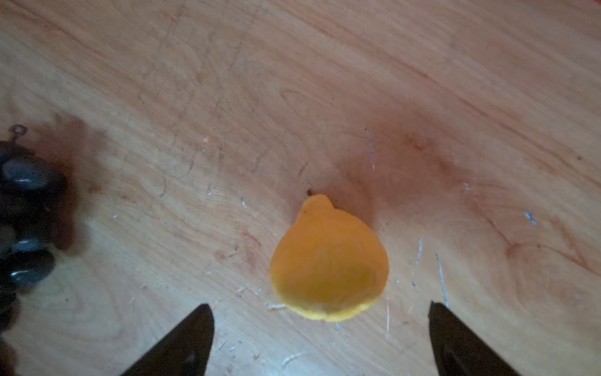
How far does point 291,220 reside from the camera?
15.0cm

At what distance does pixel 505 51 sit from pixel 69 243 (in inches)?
12.10

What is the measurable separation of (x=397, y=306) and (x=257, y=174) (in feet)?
0.380

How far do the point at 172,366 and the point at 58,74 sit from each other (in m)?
0.208

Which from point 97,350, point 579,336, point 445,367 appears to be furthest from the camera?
point 97,350

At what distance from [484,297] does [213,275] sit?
16.6cm

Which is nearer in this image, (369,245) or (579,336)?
(369,245)

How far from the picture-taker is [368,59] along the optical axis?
148 millimetres

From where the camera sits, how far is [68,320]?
6.58 inches

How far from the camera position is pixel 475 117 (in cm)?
13.7

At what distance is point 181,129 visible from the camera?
0.163 metres

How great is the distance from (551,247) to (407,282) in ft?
0.286

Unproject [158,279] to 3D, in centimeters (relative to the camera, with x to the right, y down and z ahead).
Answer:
(-9.0, 5.5, 16.0)

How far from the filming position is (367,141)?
5.73 inches

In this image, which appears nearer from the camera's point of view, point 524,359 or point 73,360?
point 524,359

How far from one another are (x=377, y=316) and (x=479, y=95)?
0.143 meters

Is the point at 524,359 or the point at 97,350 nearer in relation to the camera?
the point at 524,359

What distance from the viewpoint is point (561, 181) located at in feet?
0.422

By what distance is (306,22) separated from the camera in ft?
0.507

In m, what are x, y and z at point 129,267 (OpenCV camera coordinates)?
(-0.110, 0.048, 0.163)

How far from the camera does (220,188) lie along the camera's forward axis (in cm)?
15.8

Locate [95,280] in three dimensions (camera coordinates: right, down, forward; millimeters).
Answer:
(-133, 56, 166)

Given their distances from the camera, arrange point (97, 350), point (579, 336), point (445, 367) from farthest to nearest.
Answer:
1. point (97, 350)
2. point (579, 336)
3. point (445, 367)
